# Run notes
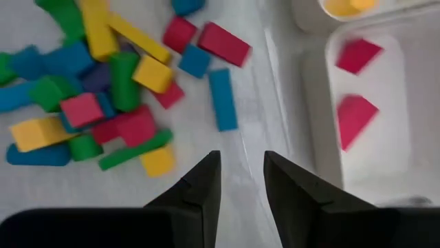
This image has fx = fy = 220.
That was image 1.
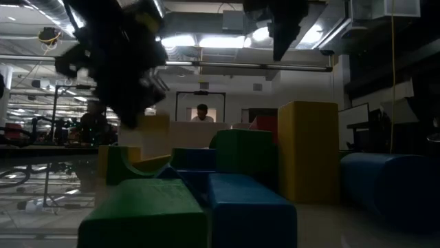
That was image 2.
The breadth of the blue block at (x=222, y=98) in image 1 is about 2.4 cm.
